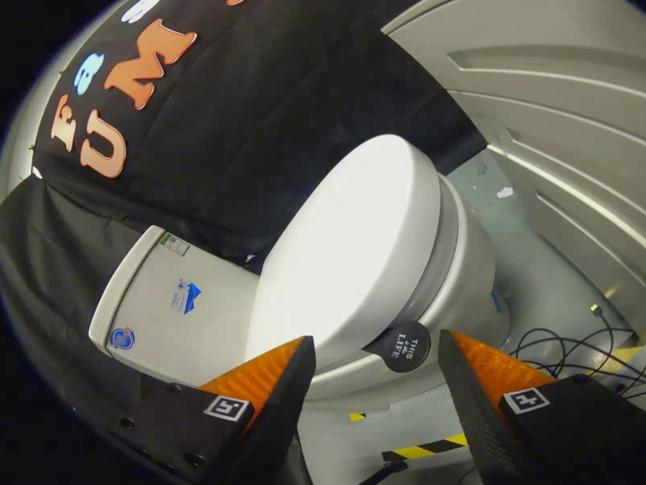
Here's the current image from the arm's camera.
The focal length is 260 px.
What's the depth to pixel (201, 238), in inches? 49.5 in from the camera.
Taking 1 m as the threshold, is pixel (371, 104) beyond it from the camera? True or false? False.
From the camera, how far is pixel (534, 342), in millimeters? About 253 mm.
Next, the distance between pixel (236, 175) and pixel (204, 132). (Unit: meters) Roughly 0.239 m.
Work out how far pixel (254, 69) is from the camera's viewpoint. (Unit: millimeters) Close to 621 mm.
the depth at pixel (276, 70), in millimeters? Estimated at 625 mm.
